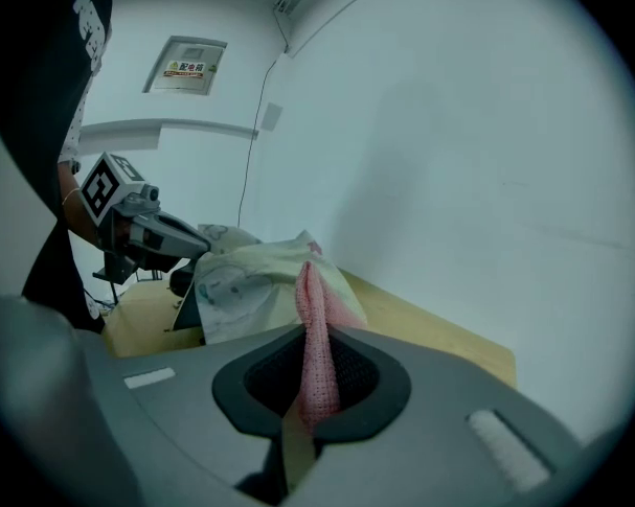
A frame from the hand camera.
Question: From the camera, how far is the spot at pixel (236, 290)? Use a full sentence.
Answer: In this image, the depth of the spot at pixel (236, 290) is roughly 14.1 centimetres.

Question: Need the farther of the cloth at (315, 307) and the spot at pixel (390, 166) from the camera. Use a full sentence.
Answer: Ranking the cloth at (315, 307) and the spot at pixel (390, 166) by depth, the farther comes out as the spot at pixel (390, 166).

Question: between the spot at pixel (344, 250) and the spot at pixel (279, 162) which is further from camera
Use a full sentence.
Answer: Of the spot at pixel (344, 250) and the spot at pixel (279, 162), the one farther from the camera is the spot at pixel (279, 162).

Question: Estimate depth: the spot at pixel (441, 306). Use a full sentence.
Answer: The camera sees the spot at pixel (441, 306) at a depth of 28.8 centimetres.

Question: Could you estimate how far the spot at pixel (406, 253) is from the camera? Use a full sentence.
Answer: The depth at the spot at pixel (406, 253) is 35.3 centimetres.

Question: In this picture, how far from the camera is the spot at pixel (444, 268)? Use a full sentence.
Answer: The spot at pixel (444, 268) sits 28.2 centimetres from the camera.

